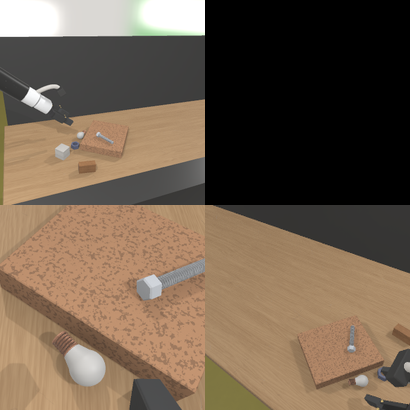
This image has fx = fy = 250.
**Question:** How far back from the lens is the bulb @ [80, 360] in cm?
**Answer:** 15.5 centimetres.

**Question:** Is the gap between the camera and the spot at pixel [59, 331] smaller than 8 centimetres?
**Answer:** No.

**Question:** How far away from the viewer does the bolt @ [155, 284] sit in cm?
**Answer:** 17.7 centimetres.

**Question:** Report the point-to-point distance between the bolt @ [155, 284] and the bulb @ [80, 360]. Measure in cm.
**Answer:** 7.3 centimetres.

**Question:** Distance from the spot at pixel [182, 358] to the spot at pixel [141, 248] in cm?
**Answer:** 9.8 centimetres.

